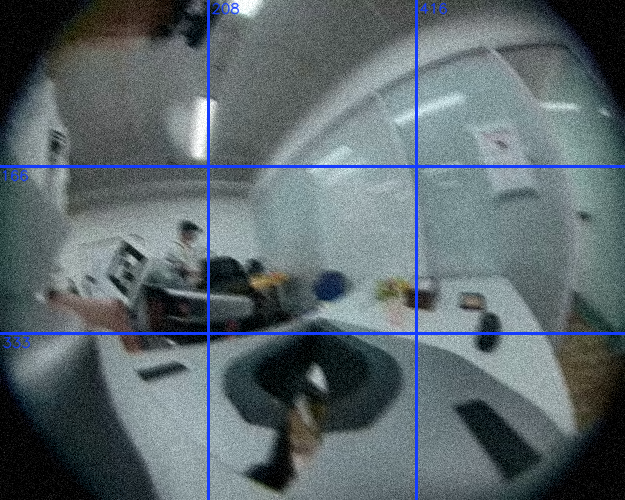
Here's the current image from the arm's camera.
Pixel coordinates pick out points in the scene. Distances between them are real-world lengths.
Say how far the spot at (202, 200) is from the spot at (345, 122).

Around 3.46m, point to point.

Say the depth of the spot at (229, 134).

It's roughly 2.25m from the lens.

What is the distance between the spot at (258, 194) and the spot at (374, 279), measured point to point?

Straight line: 2.91m.

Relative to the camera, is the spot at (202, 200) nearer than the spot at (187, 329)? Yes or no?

no

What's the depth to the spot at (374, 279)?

It's 1.21m away.

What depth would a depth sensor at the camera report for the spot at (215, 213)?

Looks like 3.08m.

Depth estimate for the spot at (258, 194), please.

3.01m.

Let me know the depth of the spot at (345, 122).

1.22m or so.

